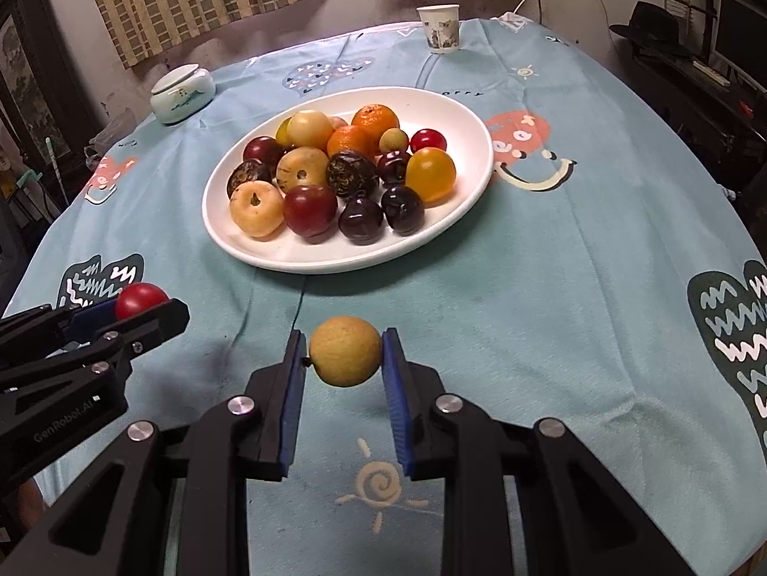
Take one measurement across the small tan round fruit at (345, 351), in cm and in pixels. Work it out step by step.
Actual span ≈ 2.5 cm
Edges: (345, 315), (345, 387)
Span in the image = 387 - 315 = 72 px
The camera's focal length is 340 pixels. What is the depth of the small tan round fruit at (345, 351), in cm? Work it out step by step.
Depth = focal length * actual span / span in the image = 340 * 2.5 / 72 = 11.8 cm
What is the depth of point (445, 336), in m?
0.189
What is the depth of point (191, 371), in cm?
21.0
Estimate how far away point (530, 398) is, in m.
0.149
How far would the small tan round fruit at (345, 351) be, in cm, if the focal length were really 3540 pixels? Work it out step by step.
Depth = focal length * actual span / span in the image = 3540 * 2.5 / 72 = 122.9 cm
